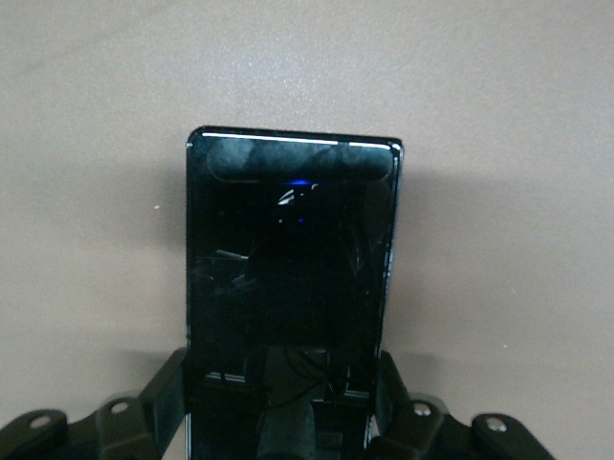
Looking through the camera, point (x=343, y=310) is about 12.7 cm away.
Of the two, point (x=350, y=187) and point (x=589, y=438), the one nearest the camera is point (x=350, y=187).
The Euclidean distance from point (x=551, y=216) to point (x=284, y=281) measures 9.9 cm.
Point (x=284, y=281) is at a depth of 12.4 cm.
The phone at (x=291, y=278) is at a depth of 12.4 cm.
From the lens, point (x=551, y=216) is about 13.3 cm away.
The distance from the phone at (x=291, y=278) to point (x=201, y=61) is 7.9 cm.
